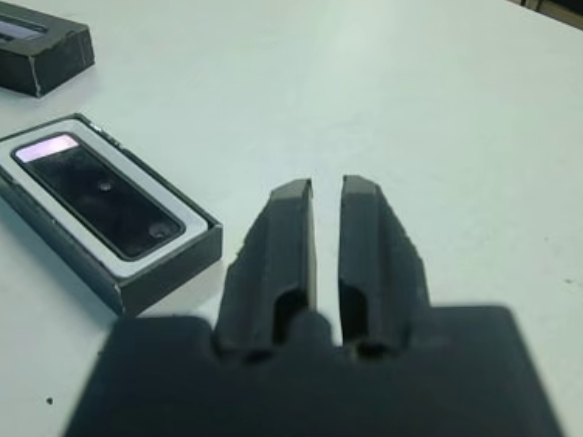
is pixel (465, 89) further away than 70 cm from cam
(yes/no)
No
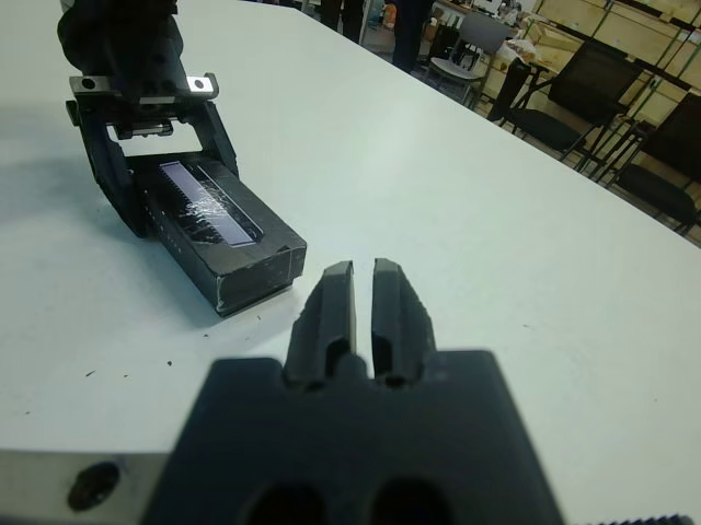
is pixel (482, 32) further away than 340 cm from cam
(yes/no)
No
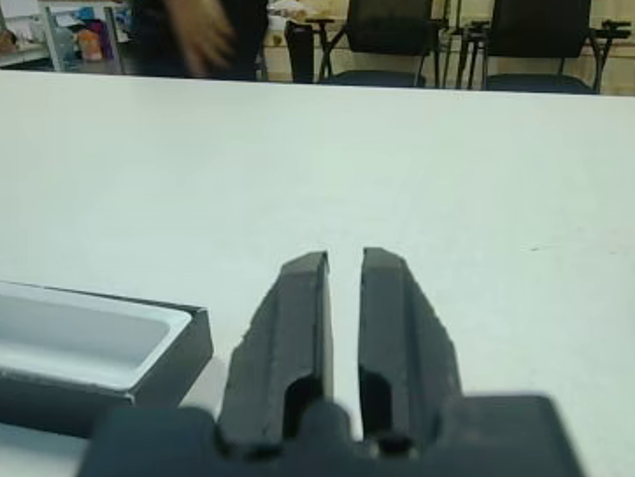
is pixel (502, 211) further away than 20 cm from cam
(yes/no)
Yes
